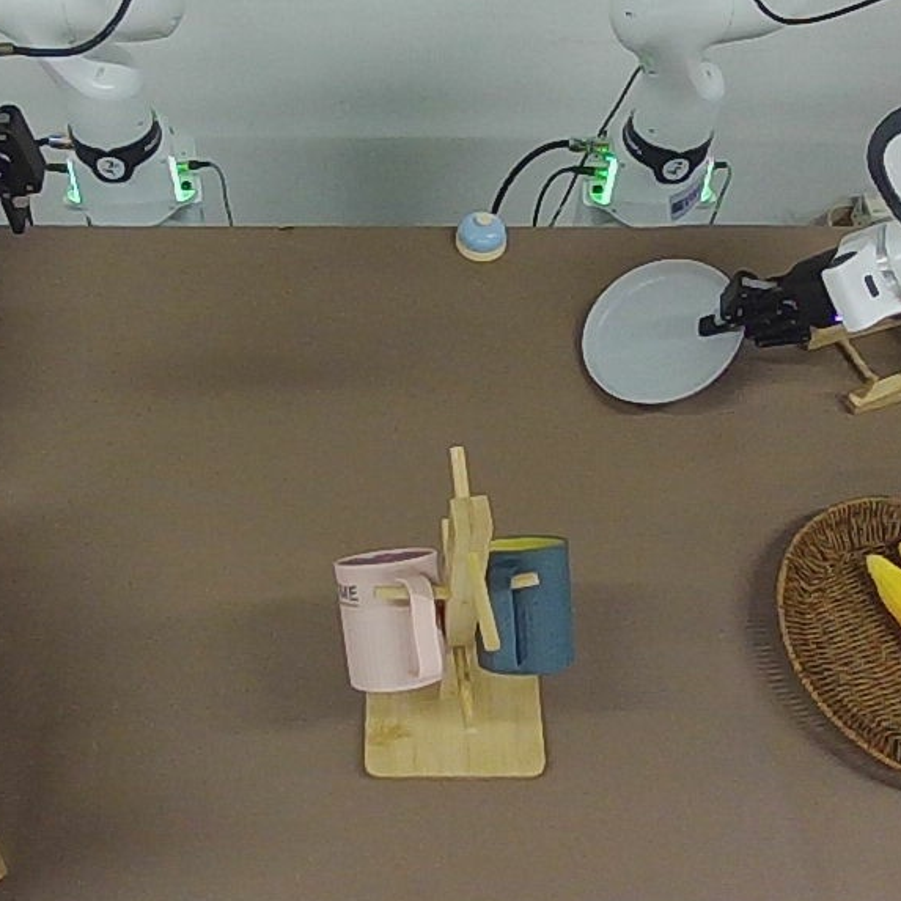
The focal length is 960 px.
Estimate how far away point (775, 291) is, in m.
0.990
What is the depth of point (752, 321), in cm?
103.2
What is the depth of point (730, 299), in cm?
102.0
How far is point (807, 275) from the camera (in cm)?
96.7
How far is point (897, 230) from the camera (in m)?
0.897
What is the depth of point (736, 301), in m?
1.011
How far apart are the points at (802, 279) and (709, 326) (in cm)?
12.6
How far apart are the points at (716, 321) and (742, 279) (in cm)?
7.8
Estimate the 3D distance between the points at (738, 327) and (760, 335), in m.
0.026
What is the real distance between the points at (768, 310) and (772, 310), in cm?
0.6
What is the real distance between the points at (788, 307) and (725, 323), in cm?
7.4
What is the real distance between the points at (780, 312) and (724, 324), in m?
0.072
